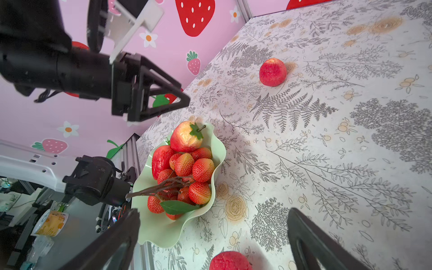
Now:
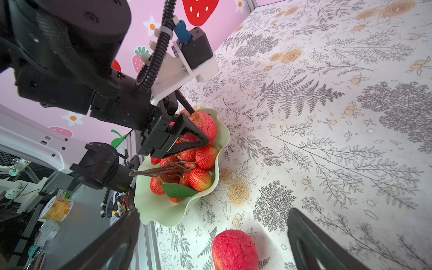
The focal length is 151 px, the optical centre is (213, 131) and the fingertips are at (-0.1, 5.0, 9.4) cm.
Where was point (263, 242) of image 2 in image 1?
[261, 263]
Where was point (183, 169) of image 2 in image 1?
[182, 183]
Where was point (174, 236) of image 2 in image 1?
[171, 254]
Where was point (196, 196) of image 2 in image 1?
[194, 213]
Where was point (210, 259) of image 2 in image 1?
out of view
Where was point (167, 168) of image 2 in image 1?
[165, 185]
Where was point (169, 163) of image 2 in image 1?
[167, 179]
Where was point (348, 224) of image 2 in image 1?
[344, 246]
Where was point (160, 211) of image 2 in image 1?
[158, 228]
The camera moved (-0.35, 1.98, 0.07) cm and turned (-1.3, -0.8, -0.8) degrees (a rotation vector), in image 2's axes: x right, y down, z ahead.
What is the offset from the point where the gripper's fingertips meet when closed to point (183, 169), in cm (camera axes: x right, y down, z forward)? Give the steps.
Same point in image 1: (182, 183)
Lens distortion: small, but non-square pixels can throw off triangulation
Depth by eye ~ 26.8 cm
Right of the camera ~ -5.3 cm
Down from the camera ~ 6.3 cm
From the fingertips = (right, down, depth) - fingertips = (-5.3, 6.3, 26.8) - (-0.1, 5.0, 9.4) = (-5.2, 1.3, 17.4) cm
Between the fingers? no
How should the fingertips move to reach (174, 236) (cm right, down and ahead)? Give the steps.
Same point in image 1: (171, 254)
Lens distortion: small
Corrected for the turn = (171, 254) rotated by (1.3, 0.8, 0.8) degrees = (172, 247)
Disparity in y = 247 - 236 = 11 px
Pixels from centre = 247 - 131 = 116 px
Depth = (focal length * move down - pixels from centre * move ahead) / disparity = (151 * 1.98 - 116 * 0.07) / 11 = (298.98 - 8.12) / 11 = 290.86 / 11 = 26.4 cm
Right of the camera ~ -6.9 cm
Down from the camera ~ 17.2 cm
From the fingertips = (right, down, depth) - fingertips = (-6.9, 17.2, 26.4) - (-0.1, 5.0, 9.4) = (-6.8, 12.2, 17.0) cm
Between the fingers? no
